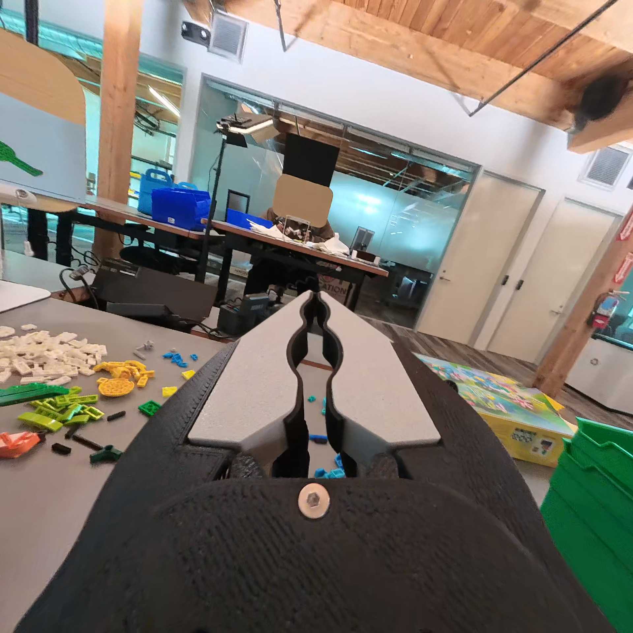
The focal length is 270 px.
### Is it the point at (x=44, y=180) or the point at (x=67, y=403) that's closer to the camera?
The point at (x=67, y=403)

### What is the true 3D distance from the point at (x=433, y=348) to the point at (x=172, y=23)? Use centimeters.
501 centimeters

### Along the viewing direction, how far away is the point at (x=433, y=348)? Use centimeters.
358 centimeters

### Can you measure the point at (x=67, y=403) to the point at (x=478, y=290)? Use centimeters.
469 centimeters

